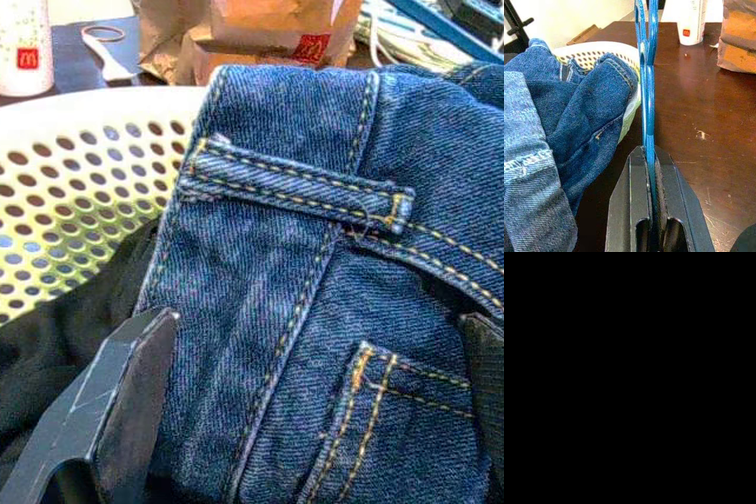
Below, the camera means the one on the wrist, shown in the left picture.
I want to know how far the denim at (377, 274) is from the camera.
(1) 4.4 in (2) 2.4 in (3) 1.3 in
(1)
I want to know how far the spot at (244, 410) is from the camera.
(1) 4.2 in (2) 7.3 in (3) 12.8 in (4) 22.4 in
(1)
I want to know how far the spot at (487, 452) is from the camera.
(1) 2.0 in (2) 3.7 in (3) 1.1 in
(2)
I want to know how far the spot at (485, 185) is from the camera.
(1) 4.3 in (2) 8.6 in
(1)
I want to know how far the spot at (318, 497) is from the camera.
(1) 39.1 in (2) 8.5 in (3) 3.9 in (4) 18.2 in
(3)
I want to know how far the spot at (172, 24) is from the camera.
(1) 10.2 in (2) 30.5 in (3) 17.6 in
(3)
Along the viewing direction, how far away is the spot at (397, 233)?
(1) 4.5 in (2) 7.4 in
(1)
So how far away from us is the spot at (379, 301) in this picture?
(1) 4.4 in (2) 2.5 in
(1)
